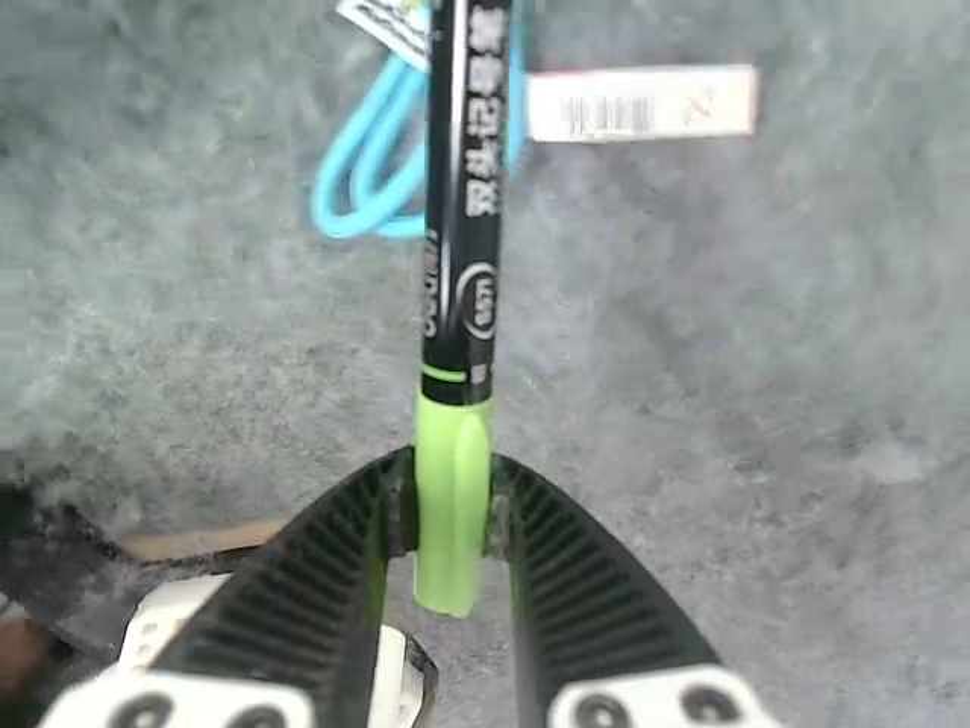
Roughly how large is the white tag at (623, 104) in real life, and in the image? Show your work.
Actual span ≈ 6.1 cm
Edge pixels: (527, 109), (756, 99)
Span in the image = sqrt((756 - 527)^2 + (109 - 99)^2) = 229 px
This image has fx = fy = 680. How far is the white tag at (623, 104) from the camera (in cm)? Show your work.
Distance = focal length * actual span / span in the image = 680 * 6.1 / 229 = 18.1 cm
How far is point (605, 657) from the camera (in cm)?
8.3
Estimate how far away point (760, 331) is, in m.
0.214
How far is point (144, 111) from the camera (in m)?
0.186
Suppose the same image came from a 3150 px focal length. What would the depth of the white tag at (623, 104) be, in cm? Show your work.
Distance = focal length * actual span / span in the image = 3150 * 6.1 / 229 = 83.9 cm
